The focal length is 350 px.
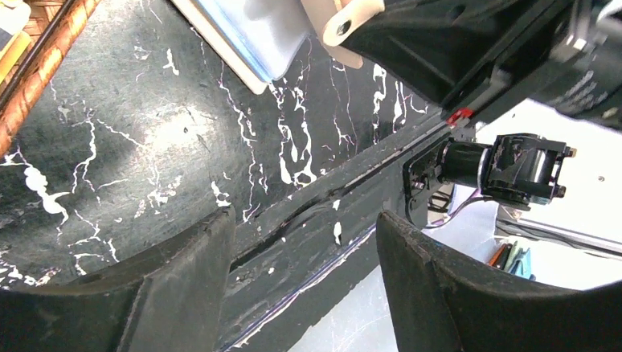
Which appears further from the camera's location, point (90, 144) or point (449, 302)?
point (90, 144)

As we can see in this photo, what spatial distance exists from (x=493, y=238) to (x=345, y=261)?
0.508 metres

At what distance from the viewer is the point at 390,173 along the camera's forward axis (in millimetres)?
427

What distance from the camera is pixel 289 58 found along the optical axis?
276mm

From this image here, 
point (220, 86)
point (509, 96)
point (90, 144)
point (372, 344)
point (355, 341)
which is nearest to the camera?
point (509, 96)

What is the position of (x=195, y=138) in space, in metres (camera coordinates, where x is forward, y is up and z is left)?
(0.242, 0.026, 0.080)

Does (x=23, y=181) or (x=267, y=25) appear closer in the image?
(x=23, y=181)

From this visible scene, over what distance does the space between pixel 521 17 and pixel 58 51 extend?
0.589ft

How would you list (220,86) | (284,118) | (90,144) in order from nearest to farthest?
(90,144)
(220,86)
(284,118)

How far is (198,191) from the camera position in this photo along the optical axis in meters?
0.251

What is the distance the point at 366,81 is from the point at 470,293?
31.8 centimetres

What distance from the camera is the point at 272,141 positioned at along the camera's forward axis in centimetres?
28.9

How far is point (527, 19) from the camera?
14.3 centimetres

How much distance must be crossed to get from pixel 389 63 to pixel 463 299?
175 mm

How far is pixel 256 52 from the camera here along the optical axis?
10.08 inches

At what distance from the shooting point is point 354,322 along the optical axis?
42.9cm

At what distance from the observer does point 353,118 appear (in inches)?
13.98

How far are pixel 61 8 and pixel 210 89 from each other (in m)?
0.093

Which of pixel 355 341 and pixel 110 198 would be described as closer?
pixel 110 198

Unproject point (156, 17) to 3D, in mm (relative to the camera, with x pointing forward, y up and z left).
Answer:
(209, 97, 94)

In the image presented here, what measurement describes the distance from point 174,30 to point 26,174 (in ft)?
0.386

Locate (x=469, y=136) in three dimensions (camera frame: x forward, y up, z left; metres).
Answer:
(0.554, 0.064, -0.254)

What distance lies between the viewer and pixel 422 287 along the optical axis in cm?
9.1
